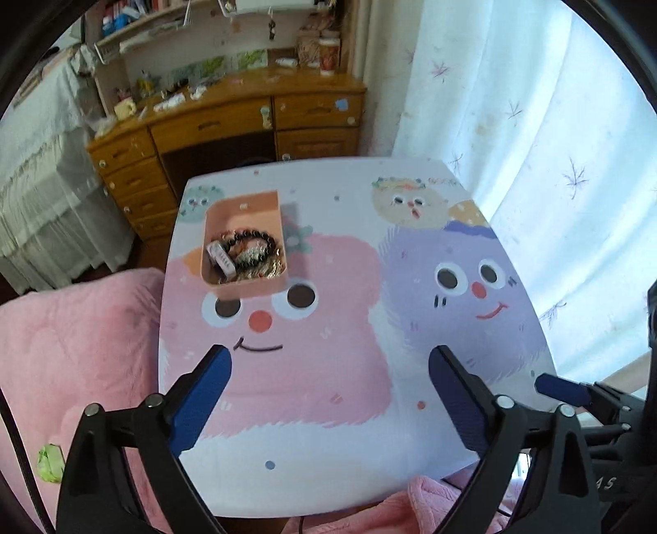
- Which one is farther, camera-wise: point (402,284) or point (444,164)?
- point (444,164)
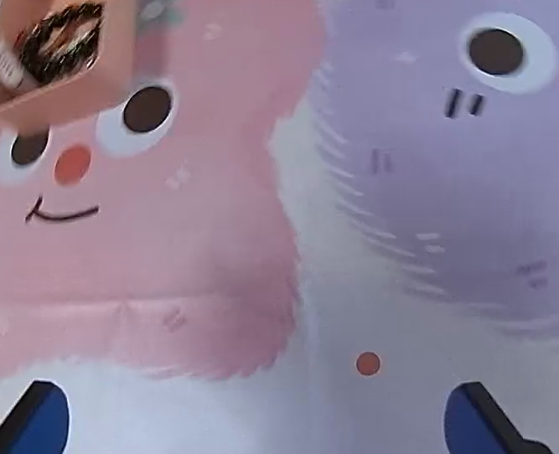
- Which one is farther, camera-wise: point (291,26) or point (402,256)?
- point (291,26)
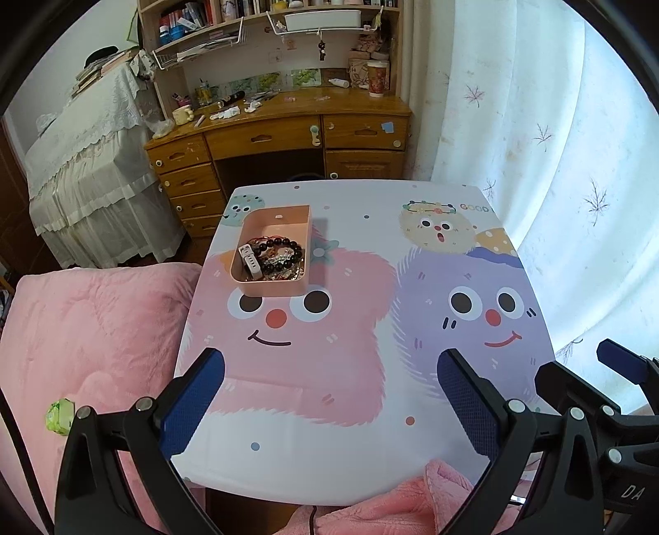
- Which one is farther, camera-wise: point (229,106) or point (164,380)?
- point (229,106)
